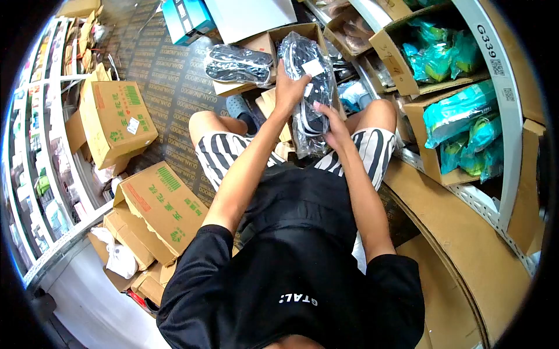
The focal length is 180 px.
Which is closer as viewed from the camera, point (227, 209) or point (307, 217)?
point (227, 209)

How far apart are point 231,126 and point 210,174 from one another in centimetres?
19.9

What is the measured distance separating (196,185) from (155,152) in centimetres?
43.2

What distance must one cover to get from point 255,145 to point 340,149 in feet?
0.66

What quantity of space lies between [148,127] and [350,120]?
1243 mm

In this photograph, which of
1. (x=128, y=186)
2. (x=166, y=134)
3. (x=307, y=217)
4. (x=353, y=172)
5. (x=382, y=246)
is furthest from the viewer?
(x=166, y=134)

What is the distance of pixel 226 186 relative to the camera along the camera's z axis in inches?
13.69

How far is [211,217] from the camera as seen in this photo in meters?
0.33

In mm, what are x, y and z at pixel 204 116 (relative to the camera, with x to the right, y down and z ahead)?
(-211, -175, 473)

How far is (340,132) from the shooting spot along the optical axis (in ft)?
1.29

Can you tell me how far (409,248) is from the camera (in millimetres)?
1029

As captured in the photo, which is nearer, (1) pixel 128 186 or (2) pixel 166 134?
(1) pixel 128 186

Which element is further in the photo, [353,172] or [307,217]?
[307,217]

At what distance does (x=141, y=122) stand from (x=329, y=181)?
48.94 inches

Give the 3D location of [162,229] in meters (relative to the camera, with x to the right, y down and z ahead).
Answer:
(-0.633, 0.293, 0.813)

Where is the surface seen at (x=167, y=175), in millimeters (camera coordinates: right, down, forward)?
(-766, -2, 1086)

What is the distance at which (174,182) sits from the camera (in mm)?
1112

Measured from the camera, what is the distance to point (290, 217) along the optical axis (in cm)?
47.0

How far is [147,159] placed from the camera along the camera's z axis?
1165 millimetres

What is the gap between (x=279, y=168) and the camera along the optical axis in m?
0.53

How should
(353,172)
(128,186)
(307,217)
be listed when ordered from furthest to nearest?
1. (128,186)
2. (307,217)
3. (353,172)

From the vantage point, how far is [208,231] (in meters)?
0.30

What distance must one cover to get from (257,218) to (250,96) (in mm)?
959
